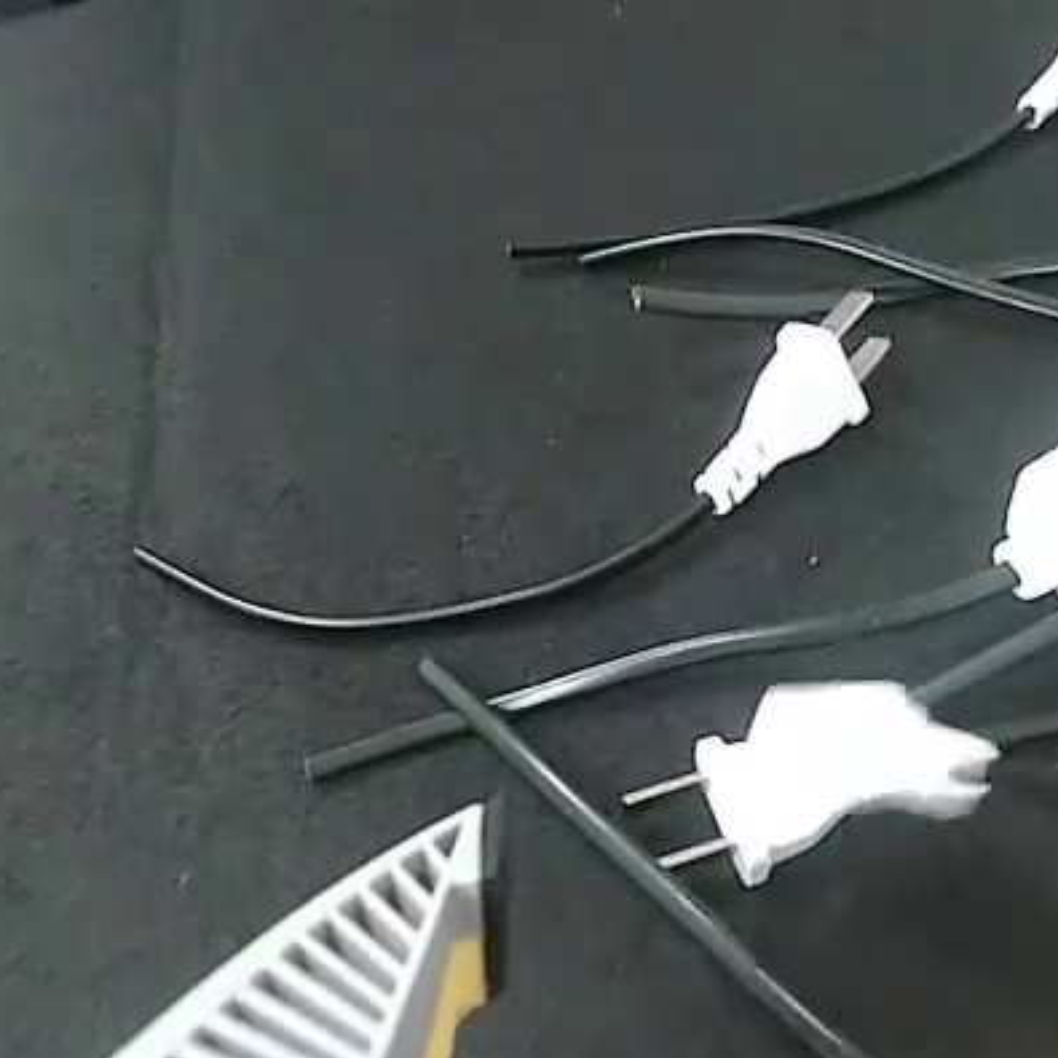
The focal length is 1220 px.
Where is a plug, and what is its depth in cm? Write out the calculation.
Position in the image: (807, 395)
Opposite edges: (765, 365), (819, 445)
Apparent span = √((819 - 765)² + (445 - 365)²) = 97 px
Real span ≈ 2.0 cm
Depth = focal length × real span / apparent span = 1220 × 2.0 / 97 = 25.2 cm
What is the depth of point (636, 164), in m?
0.309
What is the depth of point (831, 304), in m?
0.274
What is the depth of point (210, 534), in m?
0.264
